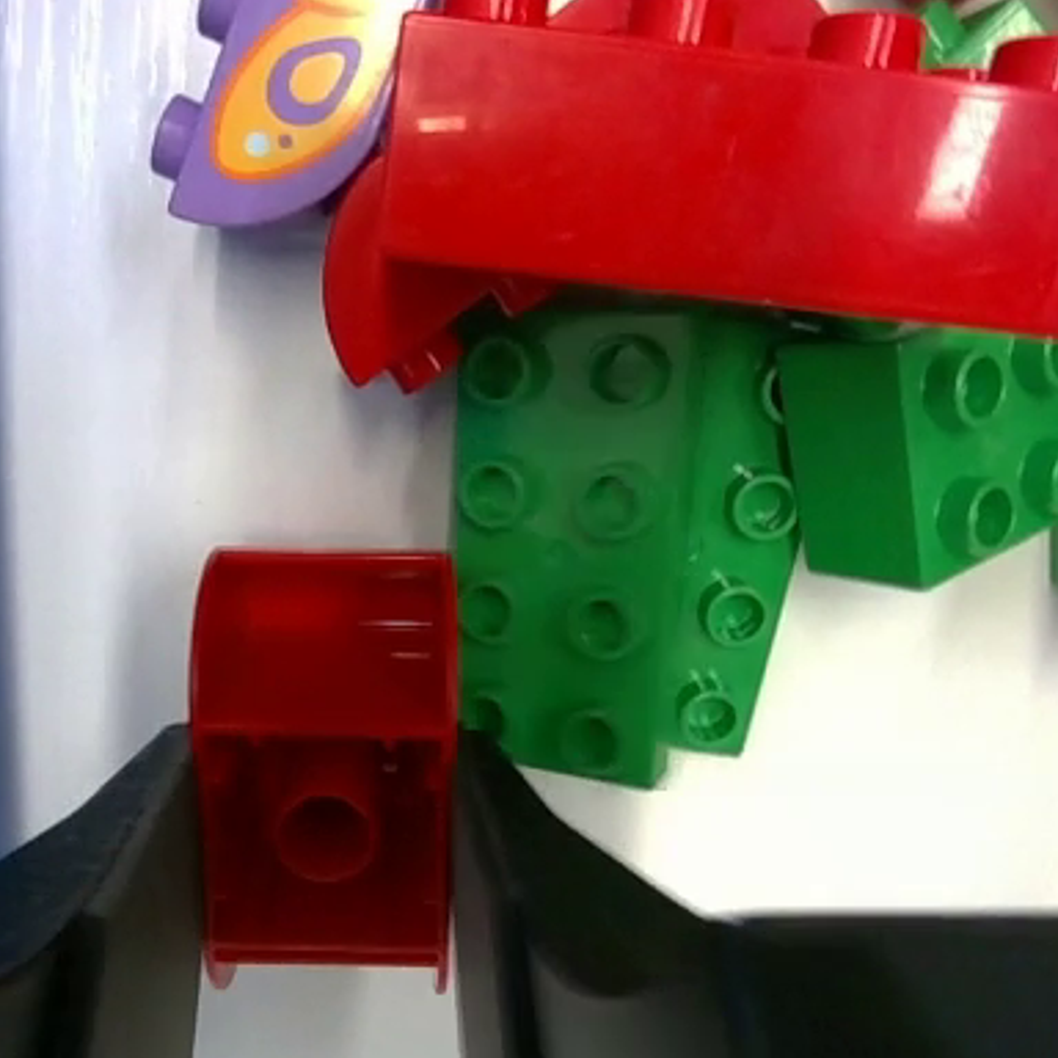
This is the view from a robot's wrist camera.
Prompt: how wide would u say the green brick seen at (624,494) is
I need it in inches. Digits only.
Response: 1.9

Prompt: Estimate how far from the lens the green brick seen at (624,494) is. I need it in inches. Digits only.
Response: 5.6

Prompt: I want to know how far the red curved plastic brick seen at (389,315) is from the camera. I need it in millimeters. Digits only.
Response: 124

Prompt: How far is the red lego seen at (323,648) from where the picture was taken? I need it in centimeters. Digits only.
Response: 14.3

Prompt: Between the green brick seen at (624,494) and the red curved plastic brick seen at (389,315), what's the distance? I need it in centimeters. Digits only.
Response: 4.0

